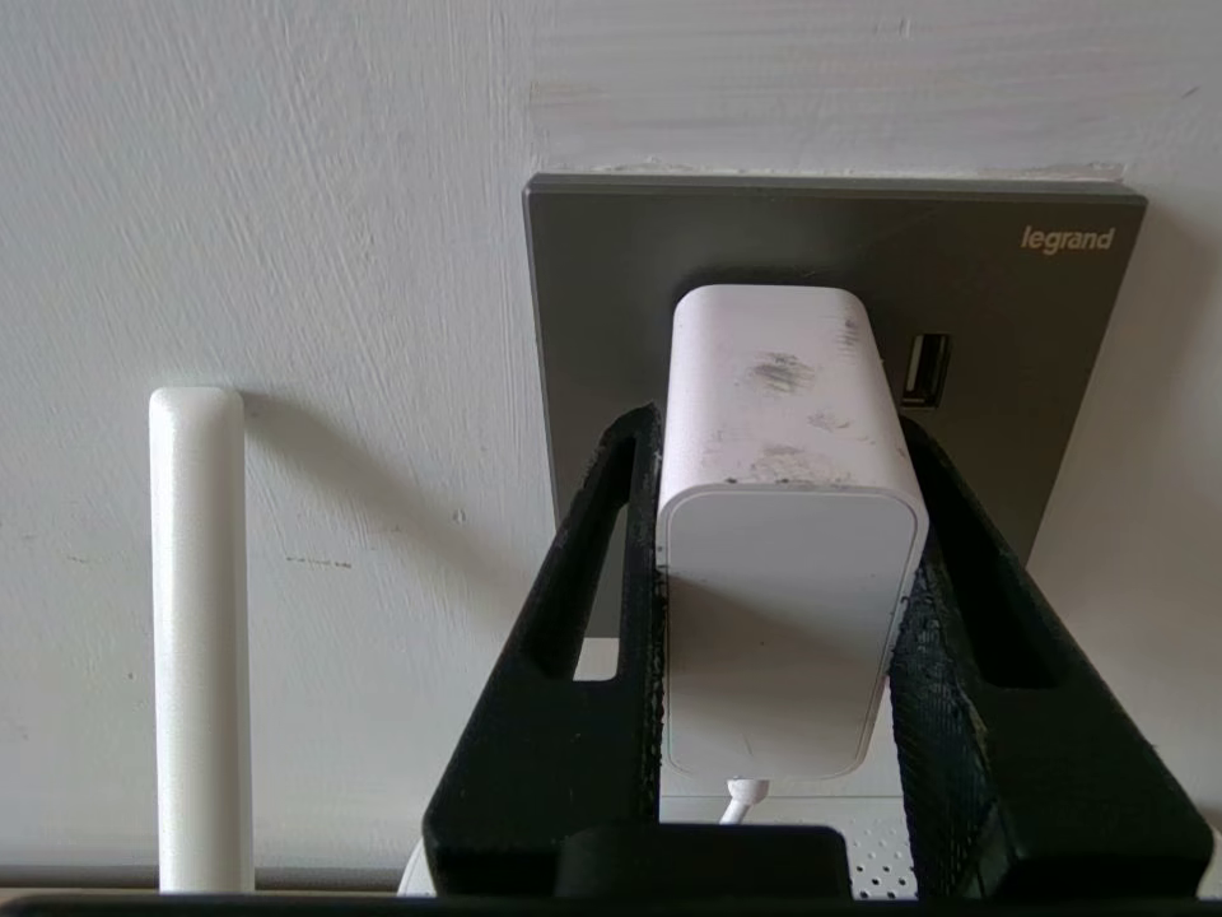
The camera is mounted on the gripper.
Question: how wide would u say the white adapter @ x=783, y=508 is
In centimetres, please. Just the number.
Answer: 3.1

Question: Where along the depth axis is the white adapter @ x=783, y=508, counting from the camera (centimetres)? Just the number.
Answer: 9.2

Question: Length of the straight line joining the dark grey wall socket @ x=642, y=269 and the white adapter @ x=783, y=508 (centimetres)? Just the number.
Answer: 4.7

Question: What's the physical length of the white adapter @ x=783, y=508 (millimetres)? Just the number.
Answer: 71

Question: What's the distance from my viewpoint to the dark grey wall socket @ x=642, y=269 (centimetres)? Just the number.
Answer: 12.0

